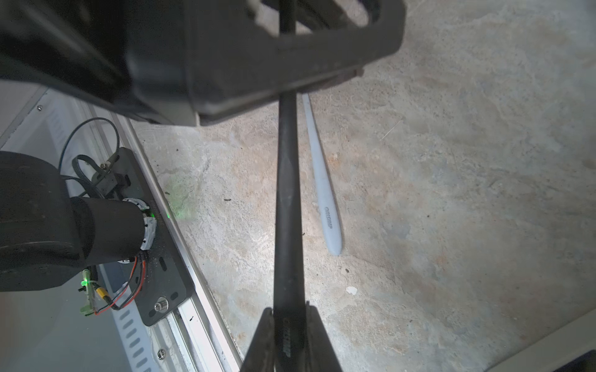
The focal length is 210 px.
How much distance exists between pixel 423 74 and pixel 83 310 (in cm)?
42.4

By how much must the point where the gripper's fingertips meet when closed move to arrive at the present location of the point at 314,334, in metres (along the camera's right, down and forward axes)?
(0.009, -0.005, -0.021)

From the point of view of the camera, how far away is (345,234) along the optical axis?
0.627ft

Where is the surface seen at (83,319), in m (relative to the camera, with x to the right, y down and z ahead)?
(-0.271, 0.150, 0.275)

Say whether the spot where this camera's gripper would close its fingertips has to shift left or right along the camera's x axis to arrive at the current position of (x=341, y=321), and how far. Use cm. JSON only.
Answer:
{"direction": "right", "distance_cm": 4.6}

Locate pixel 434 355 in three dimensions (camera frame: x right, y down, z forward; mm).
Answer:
(114, 115, 163)

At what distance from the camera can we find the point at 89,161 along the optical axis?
10.71 inches

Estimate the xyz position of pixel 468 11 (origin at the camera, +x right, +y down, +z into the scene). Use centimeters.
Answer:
(15.4, -14.8, 17.9)

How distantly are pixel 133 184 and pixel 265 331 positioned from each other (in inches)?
10.57

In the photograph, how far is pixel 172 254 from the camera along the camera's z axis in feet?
0.768

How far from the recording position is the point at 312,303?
193 mm

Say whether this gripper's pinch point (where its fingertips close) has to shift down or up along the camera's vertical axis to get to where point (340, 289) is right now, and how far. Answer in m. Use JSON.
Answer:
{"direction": "down", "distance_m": 0.027}

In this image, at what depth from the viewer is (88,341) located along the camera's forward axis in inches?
10.61

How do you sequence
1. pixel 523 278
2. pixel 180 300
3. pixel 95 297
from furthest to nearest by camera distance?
pixel 95 297
pixel 180 300
pixel 523 278

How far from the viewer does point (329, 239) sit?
0.192 meters

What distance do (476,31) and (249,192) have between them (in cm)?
24.1

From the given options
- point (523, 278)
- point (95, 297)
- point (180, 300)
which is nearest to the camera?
point (523, 278)

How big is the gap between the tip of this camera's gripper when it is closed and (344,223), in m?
0.113

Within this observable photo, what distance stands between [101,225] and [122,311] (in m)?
0.127

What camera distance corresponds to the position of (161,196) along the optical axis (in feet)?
0.843

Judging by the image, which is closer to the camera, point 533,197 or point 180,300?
point 533,197

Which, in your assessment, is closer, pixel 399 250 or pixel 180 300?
pixel 399 250

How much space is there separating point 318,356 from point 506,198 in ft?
0.619

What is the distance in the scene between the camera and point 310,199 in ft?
0.669

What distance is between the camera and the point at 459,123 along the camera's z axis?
0.173 metres

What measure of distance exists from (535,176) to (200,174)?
0.301 m

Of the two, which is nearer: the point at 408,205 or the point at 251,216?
the point at 408,205
